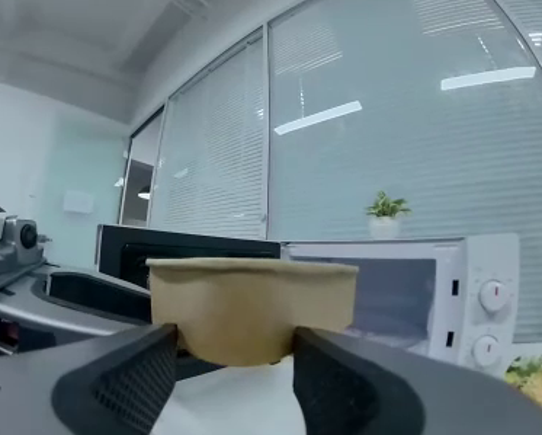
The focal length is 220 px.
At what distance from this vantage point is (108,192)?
1960 millimetres

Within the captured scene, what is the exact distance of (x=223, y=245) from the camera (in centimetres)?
36.3

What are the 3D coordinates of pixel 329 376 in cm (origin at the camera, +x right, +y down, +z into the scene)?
(2.7, 6.6, 8.2)

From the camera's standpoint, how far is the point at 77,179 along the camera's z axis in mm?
1703

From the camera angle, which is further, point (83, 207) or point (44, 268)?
point (83, 207)

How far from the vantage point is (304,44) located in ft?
3.023

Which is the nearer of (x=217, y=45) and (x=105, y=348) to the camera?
(x=105, y=348)

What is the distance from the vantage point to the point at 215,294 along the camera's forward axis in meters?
0.099

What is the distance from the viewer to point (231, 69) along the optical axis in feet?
4.048

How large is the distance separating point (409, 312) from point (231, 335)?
510mm

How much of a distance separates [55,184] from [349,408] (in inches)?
102.29

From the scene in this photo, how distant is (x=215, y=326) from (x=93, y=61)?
3.410 meters

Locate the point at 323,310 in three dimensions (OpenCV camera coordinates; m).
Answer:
(0.031, 0.053, 0.123)

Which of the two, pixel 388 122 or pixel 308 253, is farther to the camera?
pixel 388 122

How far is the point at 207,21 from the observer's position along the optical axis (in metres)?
1.538

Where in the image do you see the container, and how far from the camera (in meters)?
[250, 304], 0.101 meters

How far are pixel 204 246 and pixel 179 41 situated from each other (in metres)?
2.531

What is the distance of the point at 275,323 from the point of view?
0.105m
